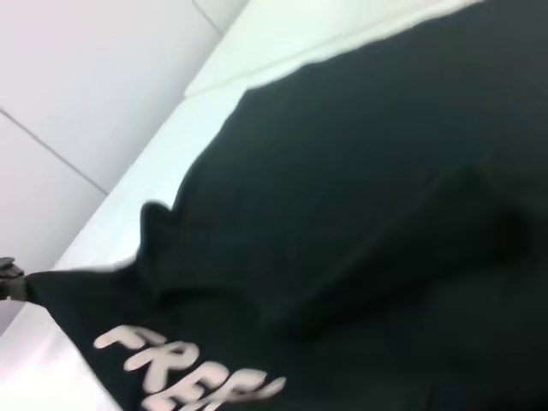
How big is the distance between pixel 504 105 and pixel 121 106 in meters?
0.764

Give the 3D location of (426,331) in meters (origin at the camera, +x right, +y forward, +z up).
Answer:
(0.084, 0.296, -0.070)

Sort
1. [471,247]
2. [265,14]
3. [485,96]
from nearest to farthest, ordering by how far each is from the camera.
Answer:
1. [471,247]
2. [485,96]
3. [265,14]

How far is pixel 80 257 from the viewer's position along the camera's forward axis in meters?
0.780

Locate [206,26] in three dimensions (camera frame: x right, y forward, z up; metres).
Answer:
(-0.145, 1.050, 0.365)

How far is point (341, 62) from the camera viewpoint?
0.573 m

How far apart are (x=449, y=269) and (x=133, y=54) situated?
32.29 inches

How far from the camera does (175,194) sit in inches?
25.91

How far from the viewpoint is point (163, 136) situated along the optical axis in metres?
0.895

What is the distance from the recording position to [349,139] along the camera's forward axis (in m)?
0.458

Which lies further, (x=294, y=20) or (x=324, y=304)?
(x=294, y=20)

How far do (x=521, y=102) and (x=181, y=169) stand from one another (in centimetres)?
47.7

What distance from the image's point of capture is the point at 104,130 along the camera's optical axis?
950mm

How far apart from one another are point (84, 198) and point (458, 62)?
0.725 metres

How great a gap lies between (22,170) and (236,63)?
1.316ft

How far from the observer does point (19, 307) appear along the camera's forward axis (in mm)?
852

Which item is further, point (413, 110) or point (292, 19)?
point (292, 19)

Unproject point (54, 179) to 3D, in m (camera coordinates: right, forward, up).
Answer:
(-0.390, 0.909, 0.049)

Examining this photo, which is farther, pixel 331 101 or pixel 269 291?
pixel 331 101

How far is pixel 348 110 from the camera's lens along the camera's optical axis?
0.489 meters

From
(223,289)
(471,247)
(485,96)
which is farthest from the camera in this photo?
(223,289)

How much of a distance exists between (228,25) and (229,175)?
608 mm

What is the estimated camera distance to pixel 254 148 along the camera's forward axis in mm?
580
